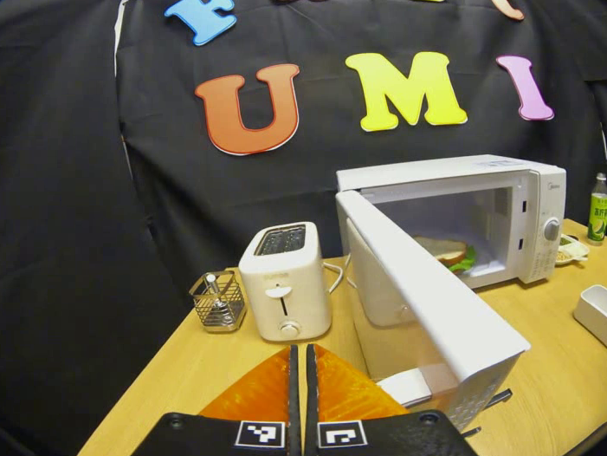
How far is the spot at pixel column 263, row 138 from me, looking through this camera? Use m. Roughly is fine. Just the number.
0.71
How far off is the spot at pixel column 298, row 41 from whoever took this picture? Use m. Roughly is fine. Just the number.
0.63
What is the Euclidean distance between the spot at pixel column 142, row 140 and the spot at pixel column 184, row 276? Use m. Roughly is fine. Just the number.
0.49
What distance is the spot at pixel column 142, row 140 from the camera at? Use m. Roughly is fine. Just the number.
0.65
